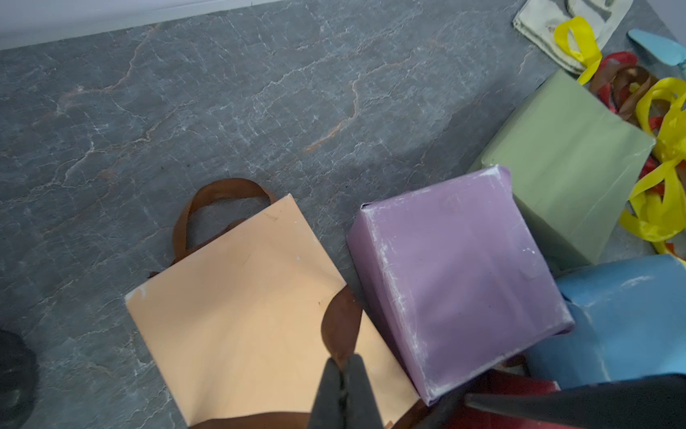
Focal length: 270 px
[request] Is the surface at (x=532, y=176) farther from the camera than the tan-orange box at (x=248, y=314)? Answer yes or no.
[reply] yes
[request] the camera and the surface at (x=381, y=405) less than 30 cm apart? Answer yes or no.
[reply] yes
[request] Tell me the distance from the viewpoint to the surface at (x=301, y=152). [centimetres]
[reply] Somewhere near 29.6 cm.
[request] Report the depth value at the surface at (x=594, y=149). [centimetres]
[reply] I'd estimate 28.7 cm.
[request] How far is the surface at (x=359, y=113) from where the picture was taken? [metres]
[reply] About 0.324 m.
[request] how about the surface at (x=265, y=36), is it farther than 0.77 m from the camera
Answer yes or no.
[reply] no
